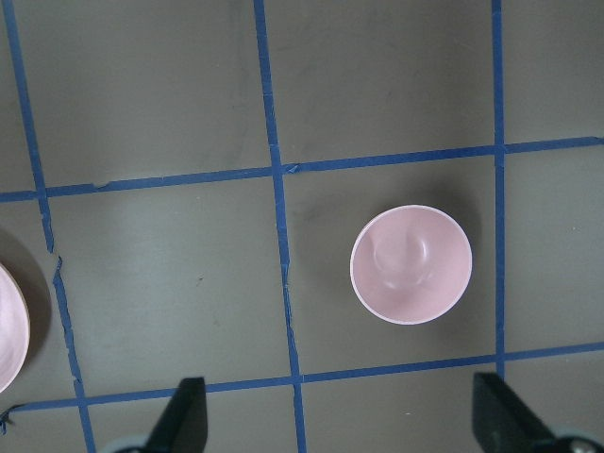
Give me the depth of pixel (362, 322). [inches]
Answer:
~19.4 inches.
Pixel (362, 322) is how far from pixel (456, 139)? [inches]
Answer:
~8.7 inches.
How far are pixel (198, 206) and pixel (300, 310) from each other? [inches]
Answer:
~6.2 inches.
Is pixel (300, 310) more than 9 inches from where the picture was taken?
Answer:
Yes.
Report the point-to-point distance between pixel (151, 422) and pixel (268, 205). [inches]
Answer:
~11.3 inches.
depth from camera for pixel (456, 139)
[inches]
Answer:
~18.0 inches.
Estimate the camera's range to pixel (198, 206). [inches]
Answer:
~18.1 inches.
